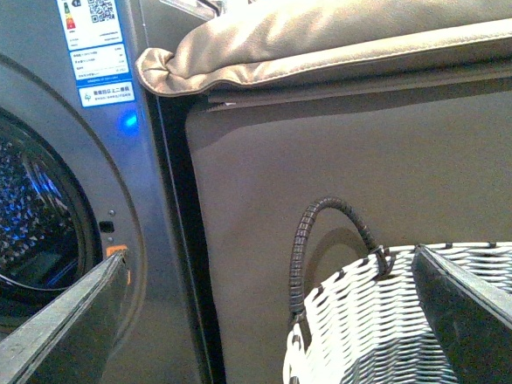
Operator: how far sideways is the white basket at [372, 323] from the tool tip
No need to be exact.
Robot: My estimate is 15 cm right.
Operator: In the gripper frame, how far must I translate up or down so I'm aligned with the white basket at [372, 323]? No need to be exact.
Robot: It's 26 cm down.
Operator: Would the hand remain short of the white basket at [372, 323] following a 10 cm forward move along its axis? (yes/no)
Robot: Yes.
